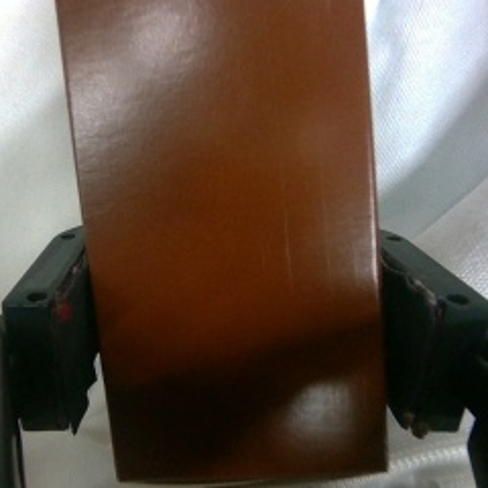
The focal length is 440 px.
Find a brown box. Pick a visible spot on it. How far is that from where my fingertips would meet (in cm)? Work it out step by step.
Where the fingertips would meet: pixel (222, 273), depth ≈ 11.4 cm
Brown box: pixel (222, 232), depth ≈ 7.1 cm
Forward = object depth - fingertip depth = 7.1 - 11.4 = -4.3 cm
Right of the fingertips ≈ -0.4 cm
Down from the fingertips ≈ -0.9 cm
Distance = √(forward² + right² + down²) = √((-4.3)² + (-0.4)² + (-0.9)²) = 4.4 cm
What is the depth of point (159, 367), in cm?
7.5
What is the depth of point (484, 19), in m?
0.123
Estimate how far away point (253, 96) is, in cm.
6.8
